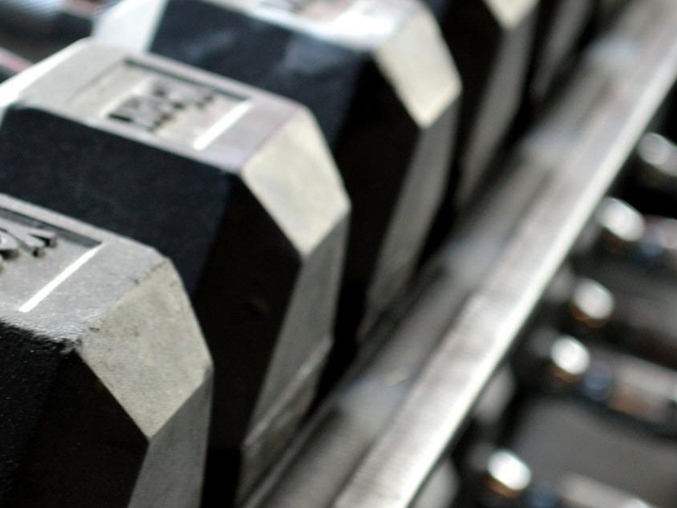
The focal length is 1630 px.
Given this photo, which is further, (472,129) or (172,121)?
(472,129)

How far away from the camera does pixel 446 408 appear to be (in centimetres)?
60

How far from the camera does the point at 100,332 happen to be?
387mm

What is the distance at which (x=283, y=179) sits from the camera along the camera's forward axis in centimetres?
50

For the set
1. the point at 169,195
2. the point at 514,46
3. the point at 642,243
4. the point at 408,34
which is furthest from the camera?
the point at 642,243

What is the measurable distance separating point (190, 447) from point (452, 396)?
18 cm

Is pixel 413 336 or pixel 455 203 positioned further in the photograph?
pixel 455 203

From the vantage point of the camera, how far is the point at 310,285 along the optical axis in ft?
1.74

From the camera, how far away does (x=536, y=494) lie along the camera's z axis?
3.02 feet

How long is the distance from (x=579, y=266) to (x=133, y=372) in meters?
0.75

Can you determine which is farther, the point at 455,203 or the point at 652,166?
the point at 652,166

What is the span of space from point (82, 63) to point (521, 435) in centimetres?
65

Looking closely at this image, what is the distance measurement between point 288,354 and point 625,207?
606 millimetres

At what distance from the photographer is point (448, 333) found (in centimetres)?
65

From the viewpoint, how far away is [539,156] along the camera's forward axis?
0.83m

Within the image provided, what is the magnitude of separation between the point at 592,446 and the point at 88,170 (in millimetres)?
697

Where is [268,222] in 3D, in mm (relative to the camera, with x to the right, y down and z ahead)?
(-21, -10, 491)

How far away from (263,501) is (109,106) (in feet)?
0.47

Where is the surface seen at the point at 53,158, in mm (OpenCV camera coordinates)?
(-85, -28, 487)

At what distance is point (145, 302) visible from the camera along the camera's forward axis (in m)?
0.41

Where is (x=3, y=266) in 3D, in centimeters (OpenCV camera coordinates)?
(-8, 0, 41)

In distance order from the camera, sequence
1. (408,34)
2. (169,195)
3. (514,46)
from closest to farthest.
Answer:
(169,195) < (408,34) < (514,46)

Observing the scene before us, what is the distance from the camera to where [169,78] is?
0.53 metres
